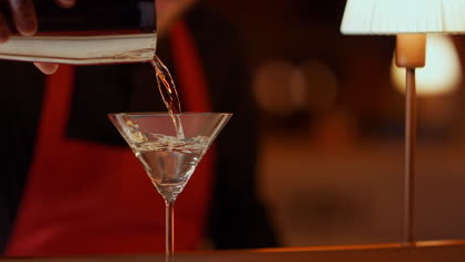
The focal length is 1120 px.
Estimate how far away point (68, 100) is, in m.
1.699
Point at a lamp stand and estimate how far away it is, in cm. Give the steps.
Location: (409, 62)
Endpoints: (407, 245), (409, 36)
Size in the image = sqrt((409 - 407)^2 + (245 - 36)^2) = 209 px
Actual size ≈ 22.5 cm
Distance = focal length * actual size / size in the image = 1120 * 22.5 / 209 = 120.6 cm
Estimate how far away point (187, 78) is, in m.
1.766
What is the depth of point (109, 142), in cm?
173.3
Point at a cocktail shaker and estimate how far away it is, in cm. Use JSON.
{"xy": [83, 23], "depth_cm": 95.2}
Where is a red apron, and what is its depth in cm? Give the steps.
Location: (106, 182)
Endpoints: (6, 253), (206, 90)
Size in the image = sqrt((206 - 6)^2 + (253 - 90)^2) = 258 px
Actual size ≈ 38.7 cm
Distance = focal length * actual size / size in the image = 1120 * 38.7 / 258 = 168.0 cm
